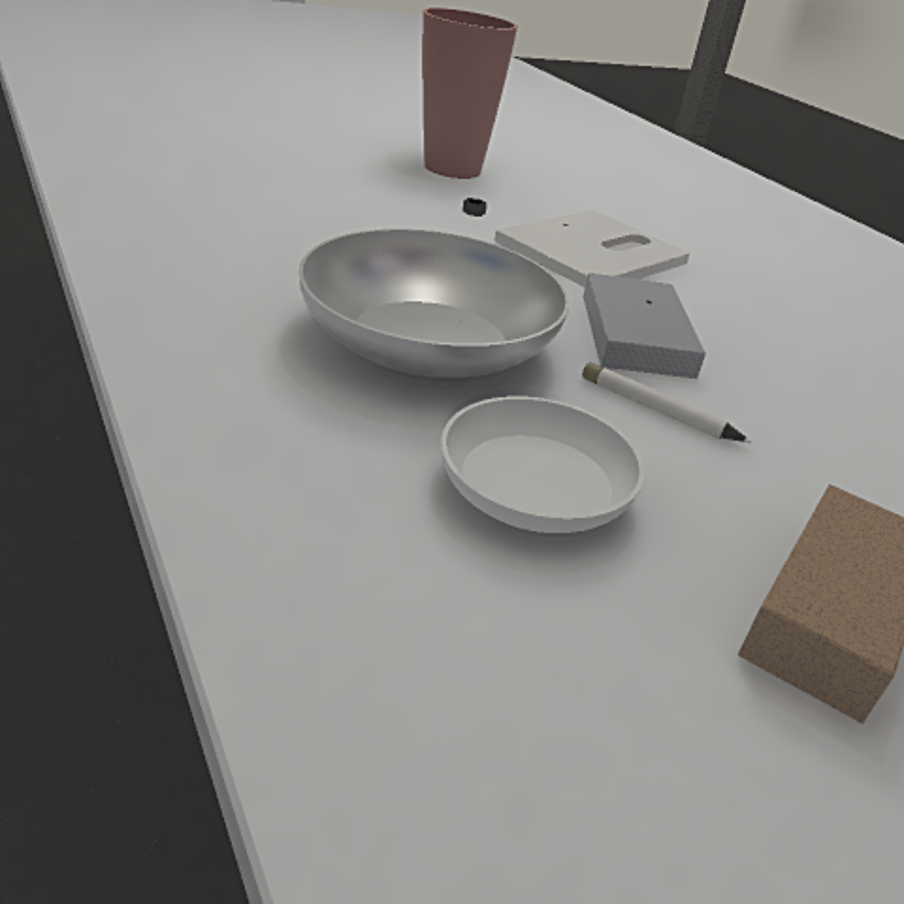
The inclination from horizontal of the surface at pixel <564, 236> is 0 degrees.
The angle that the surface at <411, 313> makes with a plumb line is 90 degrees.
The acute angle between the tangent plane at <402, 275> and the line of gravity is 49 degrees.
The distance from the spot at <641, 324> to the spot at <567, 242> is 14.3 cm.
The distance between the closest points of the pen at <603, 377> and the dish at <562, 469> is 5.7 cm.
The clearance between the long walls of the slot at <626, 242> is 1.8 cm.
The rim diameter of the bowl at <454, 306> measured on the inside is 13.6 cm.
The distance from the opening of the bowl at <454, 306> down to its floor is 3.3 cm.
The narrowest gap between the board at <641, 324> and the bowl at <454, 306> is 2.9 cm.
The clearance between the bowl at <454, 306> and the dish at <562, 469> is 2.1 cm.
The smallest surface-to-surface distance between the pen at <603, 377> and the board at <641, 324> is 1.3 cm.
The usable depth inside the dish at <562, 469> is 1.5 cm.
